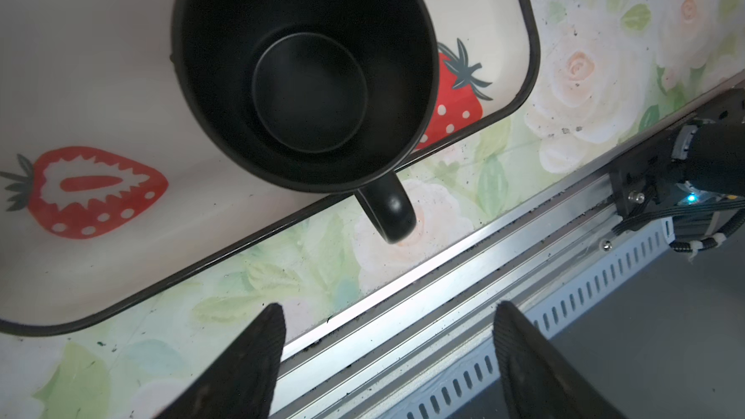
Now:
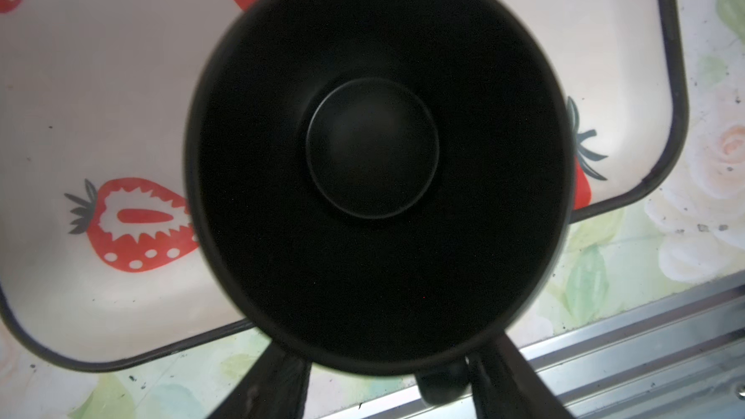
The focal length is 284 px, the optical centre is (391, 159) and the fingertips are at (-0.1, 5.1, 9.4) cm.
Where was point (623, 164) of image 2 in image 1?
[503, 86]
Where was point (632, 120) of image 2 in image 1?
[504, 51]
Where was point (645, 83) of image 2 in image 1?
[509, 23]
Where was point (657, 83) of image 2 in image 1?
[517, 22]
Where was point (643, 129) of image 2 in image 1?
[513, 58]
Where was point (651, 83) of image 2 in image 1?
[513, 22]
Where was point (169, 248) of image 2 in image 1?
[122, 209]
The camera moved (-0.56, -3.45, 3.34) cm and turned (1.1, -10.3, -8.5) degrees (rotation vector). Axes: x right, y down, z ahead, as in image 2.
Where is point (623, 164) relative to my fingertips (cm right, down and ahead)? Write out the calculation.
Match in image 1: (503, 86)
Lens distortion: small, but non-square pixels can throw off triangulation
Estimated depth ≈ 16.5 cm
Right of the camera = (x − centre x) × depth / focal length = (623 − 391) × 16.5 / 284 = 13.5 cm
Down from the camera = (y − centre y) × depth / focal length = (164 − 159) × 16.5 / 284 = 0.3 cm
Offset = (right, down, depth) − fingertips = (13.5, 0.3, 16.5) − (-0.1, 5.1, 9.4) = (13.6, -4.8, 7.1) cm
Between the fingers? no
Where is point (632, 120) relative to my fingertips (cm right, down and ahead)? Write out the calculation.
Match in image 1: (504, 51)
Lens distortion: small, but non-square pixels can throw off triangulation
Estimated depth ≈ 16.4 cm
Right of the camera ≈ 14.0 cm
Down from the camera ≈ -2.1 cm
Offset = (right, down, depth) − fingertips = (14.0, -2.1, 16.4) − (-0.1, 5.1, 9.4) = (14.1, -7.2, 7.0) cm
Between the fingers? no
